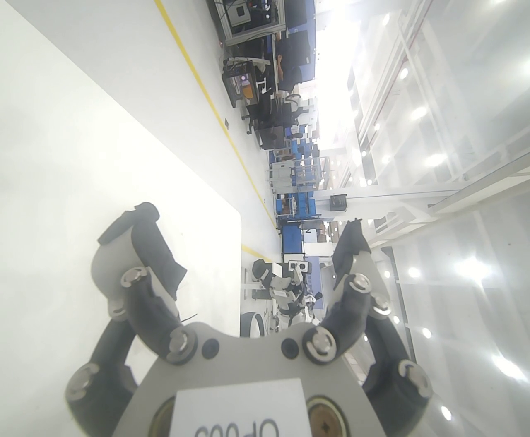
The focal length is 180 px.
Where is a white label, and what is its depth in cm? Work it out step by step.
Location: (269, 409)
Edges: (174, 407), (306, 407)
Apparent size = 306 - 174 = 132 px
Real size: about 3.5 cm
Depth = focal length * real size / apparent size = 180 * 3.5 / 132 = 4.8 cm
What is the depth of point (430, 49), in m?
3.835
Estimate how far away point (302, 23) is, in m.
2.588
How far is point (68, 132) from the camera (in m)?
0.240
